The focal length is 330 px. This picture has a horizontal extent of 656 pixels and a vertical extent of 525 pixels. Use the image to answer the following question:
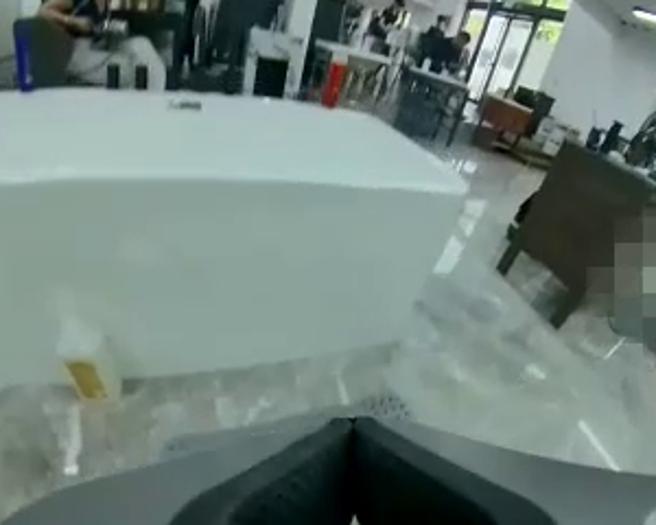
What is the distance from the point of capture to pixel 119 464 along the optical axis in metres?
0.503

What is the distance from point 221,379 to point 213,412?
78 millimetres

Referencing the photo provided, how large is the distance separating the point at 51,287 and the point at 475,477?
2.242ft

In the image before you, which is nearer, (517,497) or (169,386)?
(517,497)

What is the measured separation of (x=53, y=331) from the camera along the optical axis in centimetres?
53.4

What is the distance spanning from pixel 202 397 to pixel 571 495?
27.76 inches

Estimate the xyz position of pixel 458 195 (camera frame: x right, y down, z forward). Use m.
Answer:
(0.280, -0.145, 0.670)

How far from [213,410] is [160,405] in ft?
0.349

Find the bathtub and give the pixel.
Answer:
(162, 224)

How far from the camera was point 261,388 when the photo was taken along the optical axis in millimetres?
688

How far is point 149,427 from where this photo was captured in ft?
1.858

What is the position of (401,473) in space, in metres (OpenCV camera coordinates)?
(0.018, 0.056, 0.077)

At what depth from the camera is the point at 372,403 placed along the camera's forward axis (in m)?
0.718

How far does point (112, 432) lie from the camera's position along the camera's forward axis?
1.775ft

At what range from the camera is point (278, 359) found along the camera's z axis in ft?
2.529

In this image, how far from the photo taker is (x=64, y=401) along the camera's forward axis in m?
0.551

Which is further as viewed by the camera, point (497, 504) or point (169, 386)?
point (169, 386)
